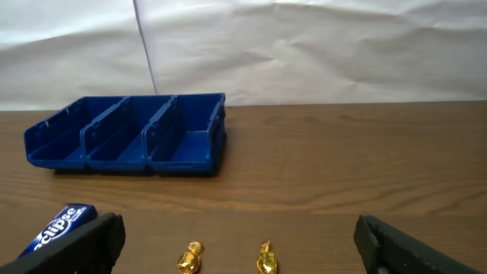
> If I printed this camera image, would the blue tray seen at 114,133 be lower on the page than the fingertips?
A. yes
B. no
B.
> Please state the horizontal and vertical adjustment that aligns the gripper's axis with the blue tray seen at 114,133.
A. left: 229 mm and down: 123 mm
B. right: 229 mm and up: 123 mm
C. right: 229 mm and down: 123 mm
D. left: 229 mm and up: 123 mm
A.
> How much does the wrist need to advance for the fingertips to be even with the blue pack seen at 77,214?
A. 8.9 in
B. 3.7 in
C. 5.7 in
C.
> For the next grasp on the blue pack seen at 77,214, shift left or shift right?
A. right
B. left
B.
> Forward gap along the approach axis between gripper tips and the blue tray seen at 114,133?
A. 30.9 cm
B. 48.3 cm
A.
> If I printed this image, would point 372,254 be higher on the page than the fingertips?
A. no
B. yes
A.
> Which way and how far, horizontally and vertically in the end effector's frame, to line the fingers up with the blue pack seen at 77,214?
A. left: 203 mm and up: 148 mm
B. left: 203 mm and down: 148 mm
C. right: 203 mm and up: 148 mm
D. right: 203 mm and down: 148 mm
B.
